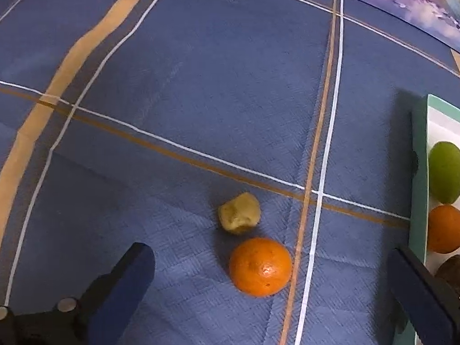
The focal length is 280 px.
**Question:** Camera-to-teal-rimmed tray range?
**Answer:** I'd estimate 21.3 cm.

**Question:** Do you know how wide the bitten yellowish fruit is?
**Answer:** 2.6 cm

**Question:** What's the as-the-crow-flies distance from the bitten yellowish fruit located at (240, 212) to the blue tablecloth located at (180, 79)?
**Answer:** roughly 12.1 cm

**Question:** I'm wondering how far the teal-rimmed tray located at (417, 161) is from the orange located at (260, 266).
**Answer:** Roughly 16.1 cm.

